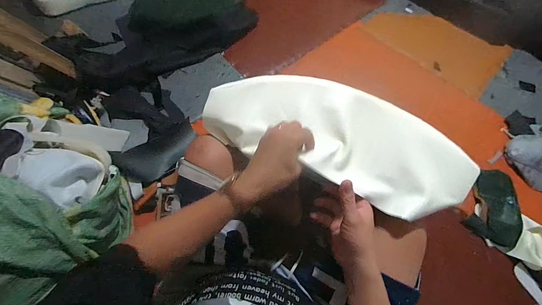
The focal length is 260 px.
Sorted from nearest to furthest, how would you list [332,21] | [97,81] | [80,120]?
[80,120], [97,81], [332,21]

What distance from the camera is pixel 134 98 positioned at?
101.1 cm

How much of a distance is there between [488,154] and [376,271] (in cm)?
92.3

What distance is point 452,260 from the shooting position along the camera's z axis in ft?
2.721

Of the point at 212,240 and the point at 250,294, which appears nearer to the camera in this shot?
the point at 250,294

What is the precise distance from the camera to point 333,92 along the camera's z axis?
47.3 cm

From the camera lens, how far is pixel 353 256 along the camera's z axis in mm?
389

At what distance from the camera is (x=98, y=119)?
82.7 centimetres

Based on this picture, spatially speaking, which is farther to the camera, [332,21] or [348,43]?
[332,21]

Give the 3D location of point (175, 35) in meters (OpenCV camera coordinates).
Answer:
(-0.438, -0.534, 1.177)

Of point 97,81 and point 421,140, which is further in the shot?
point 97,81

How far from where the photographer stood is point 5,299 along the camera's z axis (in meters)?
0.477

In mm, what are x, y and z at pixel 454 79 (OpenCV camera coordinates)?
(811, -323, 1140)

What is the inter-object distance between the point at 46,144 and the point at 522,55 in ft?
5.932

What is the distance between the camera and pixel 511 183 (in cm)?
93.0

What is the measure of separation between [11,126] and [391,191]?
2.717 feet

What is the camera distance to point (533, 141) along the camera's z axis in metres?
0.969

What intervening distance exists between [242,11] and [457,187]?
1155 mm

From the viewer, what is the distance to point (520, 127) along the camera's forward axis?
3.366ft

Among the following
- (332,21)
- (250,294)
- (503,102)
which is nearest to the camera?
(250,294)

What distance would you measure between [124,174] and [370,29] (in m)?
1.193

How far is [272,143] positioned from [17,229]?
1.610 feet

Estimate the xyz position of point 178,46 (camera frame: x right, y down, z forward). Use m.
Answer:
(-0.415, -0.474, 1.158)
